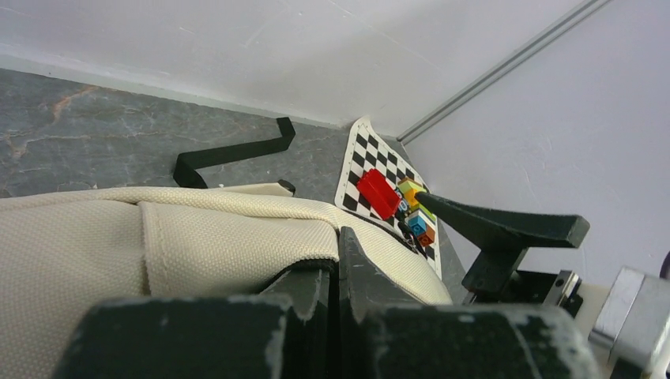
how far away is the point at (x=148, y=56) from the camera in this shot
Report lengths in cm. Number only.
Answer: 47.1
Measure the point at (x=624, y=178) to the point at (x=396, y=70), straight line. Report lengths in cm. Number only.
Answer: 54.0
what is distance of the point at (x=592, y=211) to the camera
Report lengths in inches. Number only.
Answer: 29.9
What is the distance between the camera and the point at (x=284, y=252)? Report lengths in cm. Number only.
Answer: 10.5
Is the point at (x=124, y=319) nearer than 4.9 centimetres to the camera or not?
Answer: Yep.
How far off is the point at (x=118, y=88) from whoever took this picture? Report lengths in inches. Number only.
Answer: 18.3
